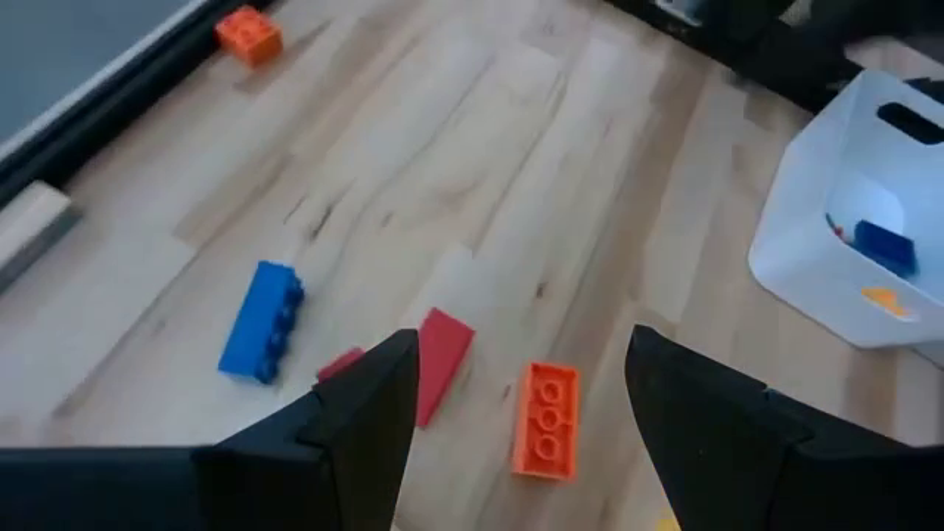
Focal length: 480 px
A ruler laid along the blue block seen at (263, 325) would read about 0.063 m.
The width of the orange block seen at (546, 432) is 0.036 m.
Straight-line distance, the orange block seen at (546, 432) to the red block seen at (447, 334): 0.083 m.
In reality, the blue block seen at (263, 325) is 0.030 m wide.
